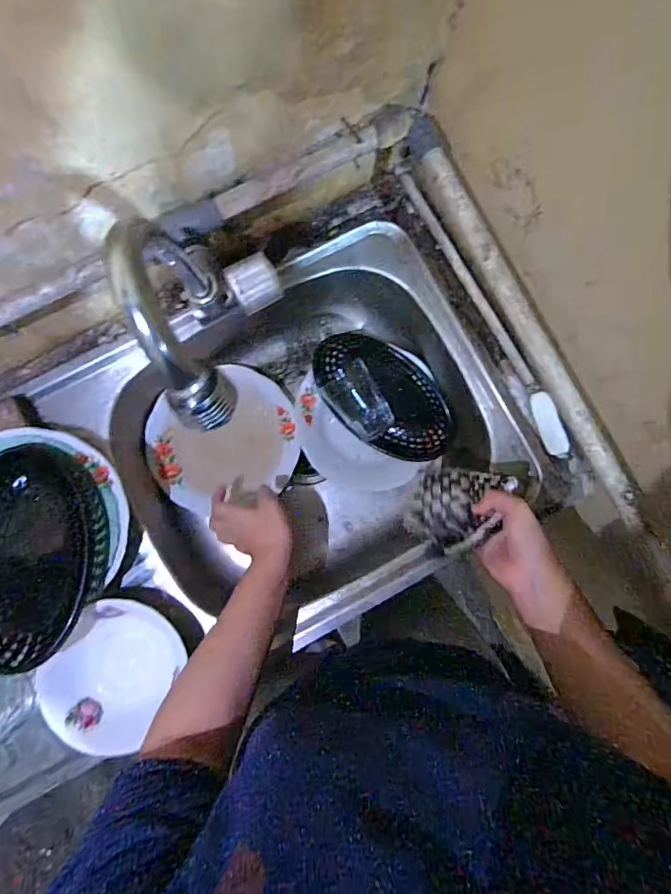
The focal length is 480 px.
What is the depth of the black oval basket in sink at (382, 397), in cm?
66.2
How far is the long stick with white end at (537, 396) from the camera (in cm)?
57.9
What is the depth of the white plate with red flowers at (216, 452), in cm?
68.2
